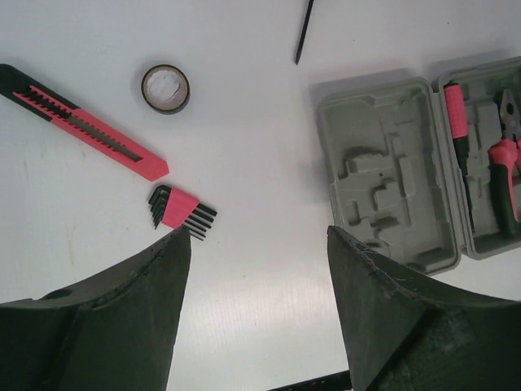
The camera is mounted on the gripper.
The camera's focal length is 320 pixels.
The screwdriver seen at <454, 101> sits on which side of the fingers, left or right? Right
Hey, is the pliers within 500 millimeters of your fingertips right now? Yes
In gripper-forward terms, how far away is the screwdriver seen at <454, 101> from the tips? 197 millimeters
